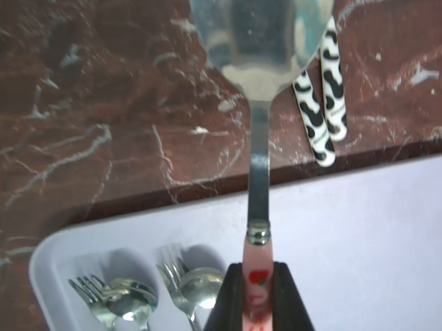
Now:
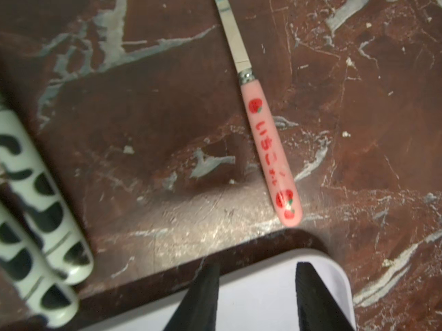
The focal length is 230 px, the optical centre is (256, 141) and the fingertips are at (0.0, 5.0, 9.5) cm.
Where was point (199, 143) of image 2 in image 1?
[419, 59]
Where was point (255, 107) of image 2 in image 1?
out of view
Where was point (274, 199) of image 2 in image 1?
out of view
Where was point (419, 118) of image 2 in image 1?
out of view
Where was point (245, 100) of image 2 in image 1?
out of view
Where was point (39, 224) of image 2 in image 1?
[335, 93]
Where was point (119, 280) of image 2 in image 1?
[349, 150]
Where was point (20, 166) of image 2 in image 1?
[335, 53]
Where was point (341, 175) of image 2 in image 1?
out of view
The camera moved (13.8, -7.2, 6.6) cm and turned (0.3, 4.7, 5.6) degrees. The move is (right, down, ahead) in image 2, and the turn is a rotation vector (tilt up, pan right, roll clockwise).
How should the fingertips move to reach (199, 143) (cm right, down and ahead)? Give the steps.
Match in image 1: (419, 59)
Lens distortion: small
Without the rotation = (419, 59) rotated by (-0.3, -4.7, -5.6) degrees = (384, 51)
Disparity in x = 384 - 199 = 185 px
Pixels from centre = 384 - 256 = 128 px
Depth = (focal length * move right - pixels from centre * move ahead) / disparity = (230 * 13.8 - 128 * 6.6) / 185 = (3174 - 844.8) / 185 = 2329.2 / 185 = 12.6 cm
Right of the camera = (x - centre x) * depth / focal length = (199 - 256) * 12.6 / 230 = -3.1 cm
Down from the camera = (y - centre y) * depth / focal length = (143 - 141) * 12.6 / 230 = 0.1 cm
Offset = (right, down, depth) - fingertips = (-3.1, 0.1, 12.6) - (0.0, 5.0, 9.5) = (-3.1, -4.9, 3.1) cm
Between the fingers? no
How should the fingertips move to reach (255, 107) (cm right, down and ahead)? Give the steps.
Match in image 1: out of view, so can't triangulate
Depth ≈ 11.5 cm
Right of the camera = (x - centre x) * depth / focal length = (255 - 256) * 11.5 / 230 = -0.1 cm
Down from the camera = (y - centre y) * depth / focal length = (107 - 141) * 11.5 / 230 = -1.7 cm
Offset = (right, down, depth) - fingertips = (-0.1, -1.7, 11.5) - (0.0, 5.0, 9.5) = (-0.1, -6.7, 2.0) cm
Between the fingers? no
